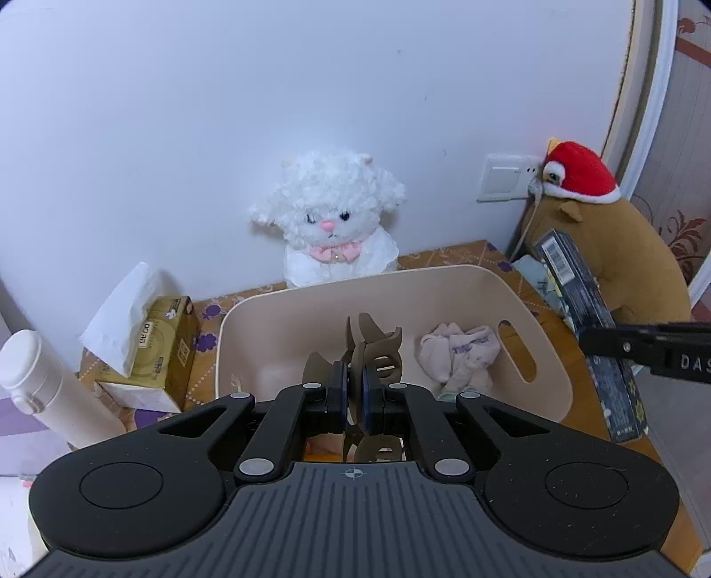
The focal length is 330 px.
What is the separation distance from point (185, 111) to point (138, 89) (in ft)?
0.201

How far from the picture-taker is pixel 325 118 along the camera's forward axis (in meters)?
0.345

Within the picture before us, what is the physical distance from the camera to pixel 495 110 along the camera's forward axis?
0.412 m

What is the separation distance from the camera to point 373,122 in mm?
370

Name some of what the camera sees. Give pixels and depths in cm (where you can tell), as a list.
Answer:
- cream bin (445, 285): 36.2 cm
- white plush (331, 222): 32.7 cm
- plain white wall (222, 111): 29.3 cm
- tissue box (164, 347): 31.6 cm
- balled sock (462, 356): 33.6 cm
- white bottle (40, 383)

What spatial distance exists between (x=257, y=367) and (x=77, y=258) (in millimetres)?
283

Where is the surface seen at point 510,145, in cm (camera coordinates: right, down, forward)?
(26.0, -24.6, 46.8)

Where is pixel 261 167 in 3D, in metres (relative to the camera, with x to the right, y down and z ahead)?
(-0.108, -0.146, 0.357)

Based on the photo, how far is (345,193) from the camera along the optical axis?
1.035 feet

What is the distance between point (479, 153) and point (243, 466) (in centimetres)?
52.2

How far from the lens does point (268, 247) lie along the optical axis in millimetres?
438

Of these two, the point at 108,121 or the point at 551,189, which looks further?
the point at 551,189

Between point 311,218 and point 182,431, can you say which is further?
point 311,218

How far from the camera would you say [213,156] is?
0.324m

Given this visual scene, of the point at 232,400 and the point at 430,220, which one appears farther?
the point at 430,220

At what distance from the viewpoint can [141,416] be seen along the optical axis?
0.318m

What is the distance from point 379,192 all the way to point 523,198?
1.261ft

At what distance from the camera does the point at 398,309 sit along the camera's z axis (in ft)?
1.211
